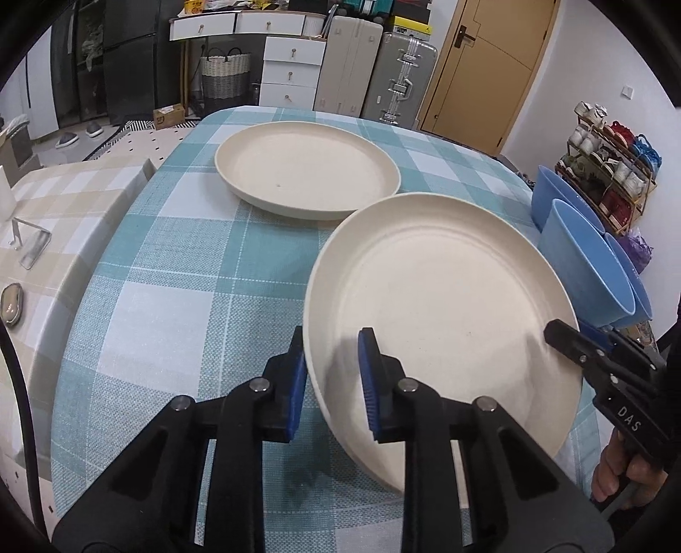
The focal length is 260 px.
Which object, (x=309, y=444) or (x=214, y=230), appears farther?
(x=214, y=230)

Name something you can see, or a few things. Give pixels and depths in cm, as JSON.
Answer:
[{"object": "coarse woven checked cloth", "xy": [178, 306], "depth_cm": 15.2}]

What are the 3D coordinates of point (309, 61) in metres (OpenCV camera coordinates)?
(-0.142, -1.231, 1.209)

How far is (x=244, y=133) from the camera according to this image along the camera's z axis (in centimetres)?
27.6

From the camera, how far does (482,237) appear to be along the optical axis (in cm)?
21.1

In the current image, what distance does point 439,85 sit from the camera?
1.697 m

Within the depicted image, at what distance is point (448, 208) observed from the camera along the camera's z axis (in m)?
0.204

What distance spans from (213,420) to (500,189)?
0.550 metres

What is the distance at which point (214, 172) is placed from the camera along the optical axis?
25.5cm

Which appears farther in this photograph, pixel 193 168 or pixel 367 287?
pixel 193 168

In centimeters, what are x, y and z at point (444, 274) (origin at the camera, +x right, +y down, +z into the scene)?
(8.7, 0.6, 19.2)

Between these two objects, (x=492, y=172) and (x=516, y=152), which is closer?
(x=492, y=172)

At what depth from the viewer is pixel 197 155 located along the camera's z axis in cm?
27.5

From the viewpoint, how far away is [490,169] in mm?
480

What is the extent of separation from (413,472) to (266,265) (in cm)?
16.9

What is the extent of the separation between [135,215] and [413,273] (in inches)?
9.96

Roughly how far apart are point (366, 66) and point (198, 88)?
1223 mm

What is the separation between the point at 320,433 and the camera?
0.123m
